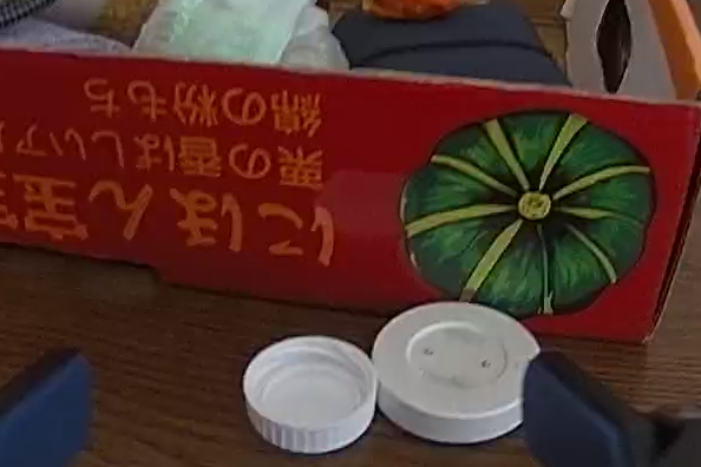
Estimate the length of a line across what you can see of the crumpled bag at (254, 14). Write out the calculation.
Physical size ≈ 4.9 cm
Endpoints: (156, 6), (331, 21)
Size in pixels = √((331 − 156)² + (21 − 6)²) = 176 px
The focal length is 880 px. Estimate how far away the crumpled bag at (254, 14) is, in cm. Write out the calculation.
Depth = focal length × physical size ÷ size in pixels = 880 × 4.9 ÷ 176 = 24.5 cm
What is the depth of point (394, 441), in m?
0.190
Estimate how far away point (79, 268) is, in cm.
24.5
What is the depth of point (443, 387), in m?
0.192
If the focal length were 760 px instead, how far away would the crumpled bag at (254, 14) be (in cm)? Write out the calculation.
Depth = focal length × physical size ÷ size in pixels = 760 × 4.9 ÷ 176 = 21.2 cm
